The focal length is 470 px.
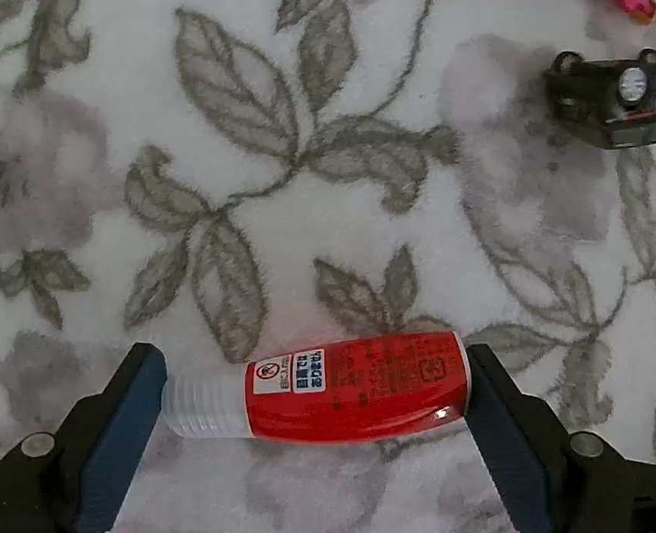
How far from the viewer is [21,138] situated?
120 mm

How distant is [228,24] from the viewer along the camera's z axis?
124mm

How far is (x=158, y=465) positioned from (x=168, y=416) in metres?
0.03

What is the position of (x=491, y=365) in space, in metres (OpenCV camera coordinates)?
(0.037, 0.023, 0.102)

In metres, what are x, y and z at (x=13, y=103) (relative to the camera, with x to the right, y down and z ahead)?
(-0.100, -0.050, 0.119)

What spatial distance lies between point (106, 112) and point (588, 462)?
5.81 inches

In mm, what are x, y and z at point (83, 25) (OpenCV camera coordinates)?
(-77, -75, 120)

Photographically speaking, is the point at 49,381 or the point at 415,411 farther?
the point at 49,381

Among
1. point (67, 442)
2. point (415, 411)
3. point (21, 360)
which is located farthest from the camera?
point (21, 360)

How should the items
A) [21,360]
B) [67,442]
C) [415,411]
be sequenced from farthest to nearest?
[21,360], [415,411], [67,442]

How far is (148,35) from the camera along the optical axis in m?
0.12

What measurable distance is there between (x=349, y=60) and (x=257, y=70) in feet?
0.09

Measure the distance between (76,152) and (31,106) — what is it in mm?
24

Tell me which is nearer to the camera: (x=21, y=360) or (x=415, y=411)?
(x=415, y=411)

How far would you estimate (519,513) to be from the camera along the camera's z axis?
7.8 centimetres

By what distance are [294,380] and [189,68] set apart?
91 millimetres

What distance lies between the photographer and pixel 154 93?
0.405 feet

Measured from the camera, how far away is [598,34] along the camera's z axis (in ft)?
0.45

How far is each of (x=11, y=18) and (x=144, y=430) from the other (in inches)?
5.46

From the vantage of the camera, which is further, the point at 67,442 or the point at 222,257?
the point at 222,257

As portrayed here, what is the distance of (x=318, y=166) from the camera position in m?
0.13

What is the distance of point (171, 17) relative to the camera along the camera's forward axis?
0.12m

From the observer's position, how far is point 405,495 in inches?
5.31
